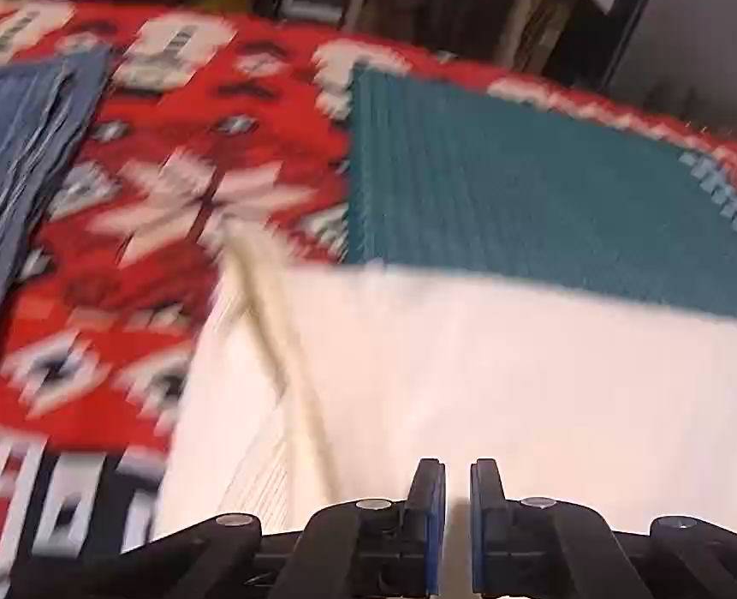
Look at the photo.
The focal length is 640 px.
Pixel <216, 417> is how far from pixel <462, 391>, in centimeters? roughly 7.8 cm
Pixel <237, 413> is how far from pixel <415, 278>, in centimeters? roughly 8.8 cm
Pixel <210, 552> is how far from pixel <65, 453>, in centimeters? roughly 11.2 cm
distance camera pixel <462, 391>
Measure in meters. roughly 0.201 m
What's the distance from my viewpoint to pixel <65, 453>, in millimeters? roughly 173 mm
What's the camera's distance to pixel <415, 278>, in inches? roughly 9.4 in
